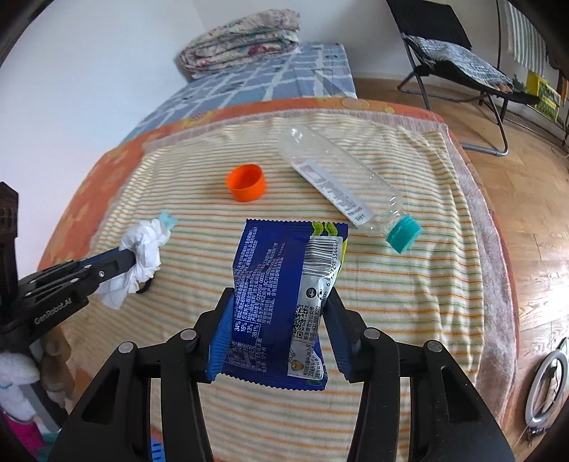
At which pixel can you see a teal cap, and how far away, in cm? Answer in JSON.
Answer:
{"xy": [403, 234], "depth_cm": 16.2}

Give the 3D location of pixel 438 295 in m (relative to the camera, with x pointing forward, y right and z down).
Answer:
(0.156, 0.144, 0.054)

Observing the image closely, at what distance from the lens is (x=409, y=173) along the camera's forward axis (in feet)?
0.764

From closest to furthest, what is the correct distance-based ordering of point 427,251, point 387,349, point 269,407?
point 387,349 → point 269,407 → point 427,251

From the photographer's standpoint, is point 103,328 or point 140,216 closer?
point 103,328

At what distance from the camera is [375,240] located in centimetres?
20.0

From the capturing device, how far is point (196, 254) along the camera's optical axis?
23.3 cm

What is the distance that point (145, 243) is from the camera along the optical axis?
152 millimetres

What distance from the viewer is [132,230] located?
0.159 m

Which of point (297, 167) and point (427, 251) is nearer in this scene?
point (427, 251)

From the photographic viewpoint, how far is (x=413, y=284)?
17.0 cm

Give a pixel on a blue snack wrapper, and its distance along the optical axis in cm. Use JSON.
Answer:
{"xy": [281, 291], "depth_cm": 10.5}

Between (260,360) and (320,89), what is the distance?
2.020 ft

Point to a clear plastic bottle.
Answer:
[338,180]

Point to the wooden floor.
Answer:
[533, 213]

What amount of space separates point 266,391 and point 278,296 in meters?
0.109

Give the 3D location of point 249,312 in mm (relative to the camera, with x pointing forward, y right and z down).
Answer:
(104, -15, 38)

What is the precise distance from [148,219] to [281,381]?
0.295 meters

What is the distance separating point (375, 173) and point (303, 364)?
230 mm

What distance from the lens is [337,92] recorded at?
1.491 feet

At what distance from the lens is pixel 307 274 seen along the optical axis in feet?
0.352
